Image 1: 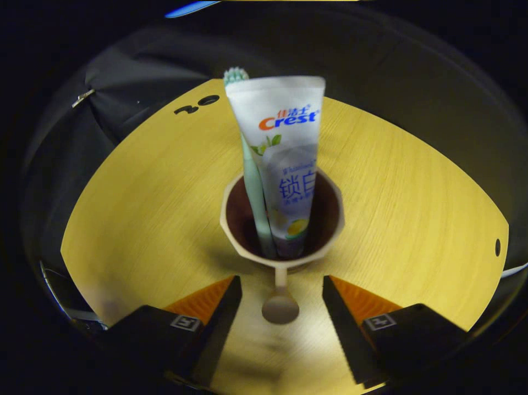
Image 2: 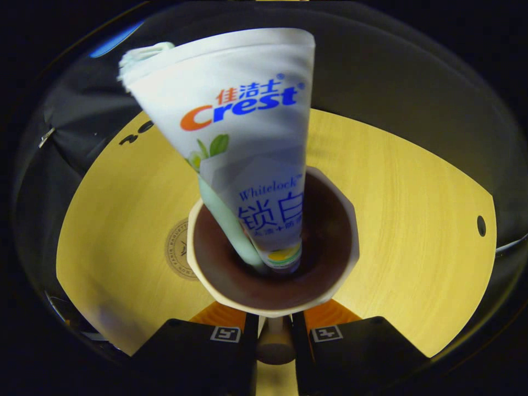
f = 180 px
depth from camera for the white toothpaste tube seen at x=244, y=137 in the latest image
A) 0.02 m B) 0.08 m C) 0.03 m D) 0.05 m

D

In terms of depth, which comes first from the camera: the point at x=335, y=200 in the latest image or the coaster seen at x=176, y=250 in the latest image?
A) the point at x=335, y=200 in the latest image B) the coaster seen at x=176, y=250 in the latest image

A

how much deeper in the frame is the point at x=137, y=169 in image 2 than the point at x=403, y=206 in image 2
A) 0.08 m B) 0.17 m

A

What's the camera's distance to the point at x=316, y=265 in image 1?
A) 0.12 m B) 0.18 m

B

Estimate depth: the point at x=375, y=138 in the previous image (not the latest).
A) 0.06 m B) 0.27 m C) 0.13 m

B

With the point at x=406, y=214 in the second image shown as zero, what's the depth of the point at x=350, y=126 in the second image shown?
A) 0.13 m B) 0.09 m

B

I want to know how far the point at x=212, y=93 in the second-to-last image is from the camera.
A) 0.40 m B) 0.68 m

A

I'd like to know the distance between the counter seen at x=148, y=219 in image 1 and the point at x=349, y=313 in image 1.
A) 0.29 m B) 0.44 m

A

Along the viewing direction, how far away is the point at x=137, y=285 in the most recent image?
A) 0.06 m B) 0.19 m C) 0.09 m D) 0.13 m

B

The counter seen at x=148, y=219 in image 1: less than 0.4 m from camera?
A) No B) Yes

B

